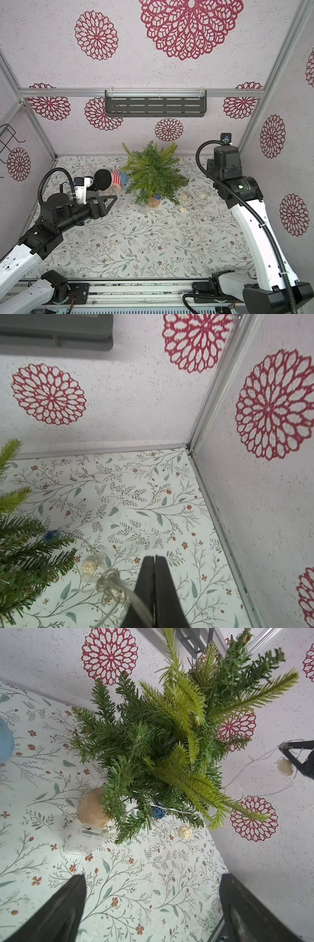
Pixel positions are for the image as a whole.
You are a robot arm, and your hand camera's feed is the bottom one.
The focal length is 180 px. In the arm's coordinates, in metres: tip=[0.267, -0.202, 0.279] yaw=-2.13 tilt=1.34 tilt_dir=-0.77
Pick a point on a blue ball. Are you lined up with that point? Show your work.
Blue ball: pixel (159, 812)
Going straight down, the gripper lands at: (27, 936)
Error right in the image ≈ 0.103 m
Error up in the image ≈ 0.159 m
Image right, in the arm's axes = (cos(yaw), sin(yaw)) = (cos(-2.13), sin(-2.13)) = (-0.531, -0.848)
Image up, in the arm's axes = (-sin(yaw), cos(yaw)) = (0.848, -0.531)
Move = error right × image right + error up × image up = 0.103 × (-0.531, -0.848) + 0.159 × (0.848, -0.531) = (0.080, -0.172) m
Target = tip + move = (0.267, -0.202) + (0.080, -0.172) = (0.347, -0.374) m
Distance to move = √(0.080² + (-0.172)²) = 0.190 m
Lined up (within 0.02 m)? 0.190 ≥ 0.02, so no
